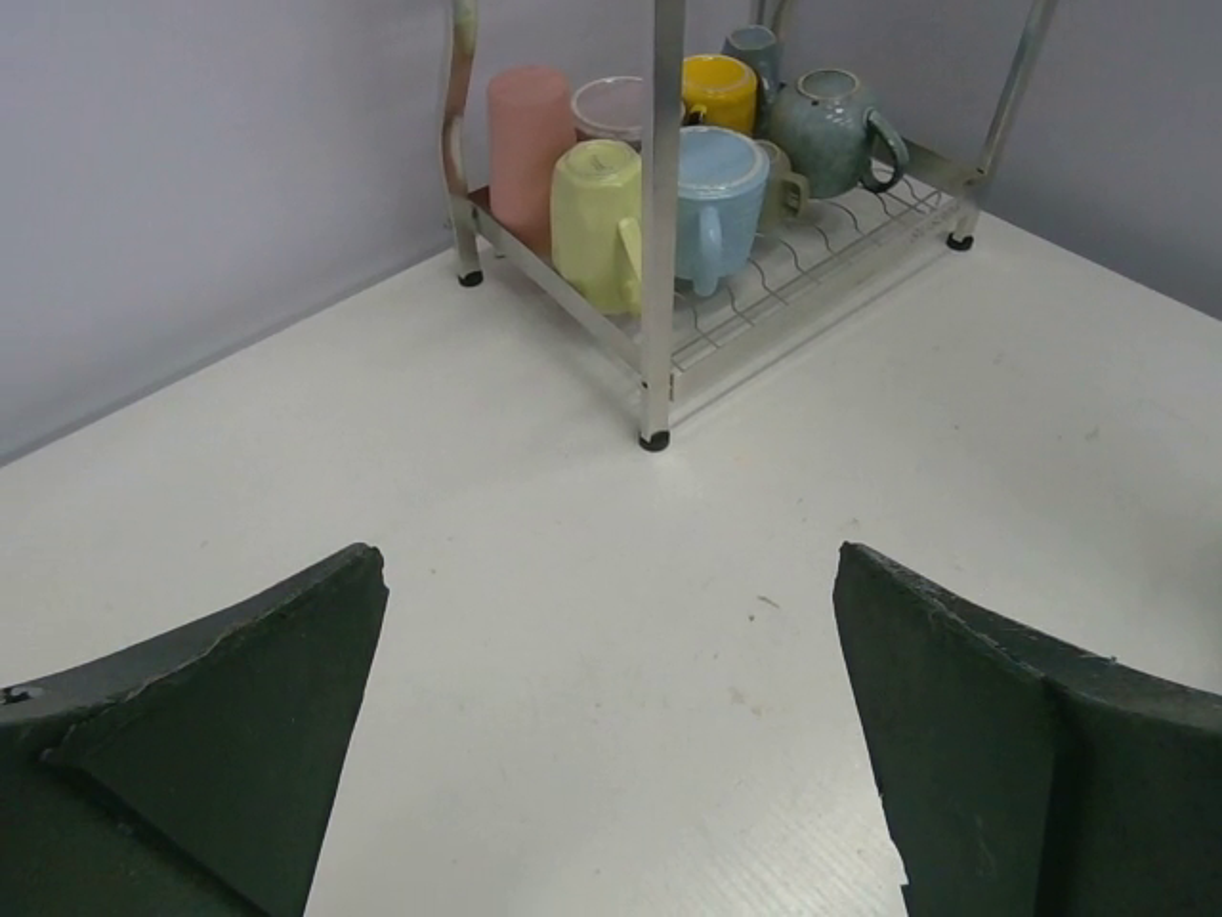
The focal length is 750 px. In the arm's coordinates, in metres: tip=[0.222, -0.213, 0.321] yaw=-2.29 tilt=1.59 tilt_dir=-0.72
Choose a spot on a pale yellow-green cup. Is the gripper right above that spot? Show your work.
Pale yellow-green cup: pixel (596, 180)
Spot straight below the gripper: (624, 891)
Gap right in the image ~ -0.020 m
Gap up in the image ~ 0.404 m
Image right, in the arm's axes = (cos(yaw), sin(yaw)) = (cos(-2.29), sin(-2.29)) = (-0.659, -0.752)
Image up, in the arm's axes = (-sin(yaw), cos(yaw)) = (0.752, -0.659)
Move = gap right * image right + gap up * image up = -0.020 * (-0.659, -0.752) + 0.404 * (0.752, -0.659) = (0.317, -0.251) m
Goal = tip + move = (0.222, -0.213) + (0.317, -0.251) = (0.539, -0.464) m
Length of the move = sqrt(0.317**2 + (-0.251)**2) = 0.404 m
Lined up (within 0.02 m)? 0.404 >= 0.02, so no
